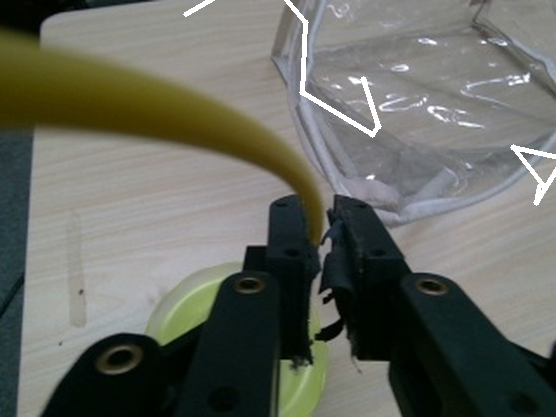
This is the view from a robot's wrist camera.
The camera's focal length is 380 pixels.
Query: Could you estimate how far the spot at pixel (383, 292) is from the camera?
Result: 3 inches.
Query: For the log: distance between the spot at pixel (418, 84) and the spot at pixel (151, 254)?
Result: 11 inches.
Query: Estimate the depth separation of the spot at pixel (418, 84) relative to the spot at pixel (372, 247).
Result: 11 inches.
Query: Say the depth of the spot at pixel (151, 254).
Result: 10 inches.
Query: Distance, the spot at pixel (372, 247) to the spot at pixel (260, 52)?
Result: 14 inches.
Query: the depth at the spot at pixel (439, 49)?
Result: 16 inches.
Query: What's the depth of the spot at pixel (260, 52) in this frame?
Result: 15 inches.
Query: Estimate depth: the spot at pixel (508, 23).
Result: 17 inches.
